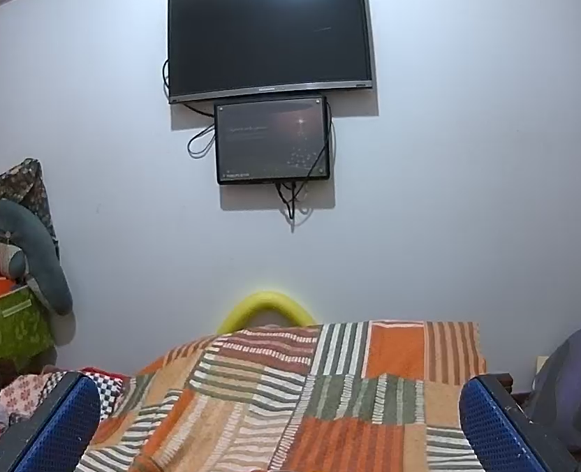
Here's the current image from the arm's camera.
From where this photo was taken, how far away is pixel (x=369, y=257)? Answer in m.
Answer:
around 1.55m
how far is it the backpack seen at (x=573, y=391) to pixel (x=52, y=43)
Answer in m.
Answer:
around 2.52m
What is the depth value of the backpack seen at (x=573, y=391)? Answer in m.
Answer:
around 1.22m
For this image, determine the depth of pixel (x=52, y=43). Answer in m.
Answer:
around 1.57m
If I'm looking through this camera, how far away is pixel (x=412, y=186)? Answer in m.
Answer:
around 1.50m
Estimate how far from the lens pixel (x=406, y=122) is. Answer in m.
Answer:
around 1.47m
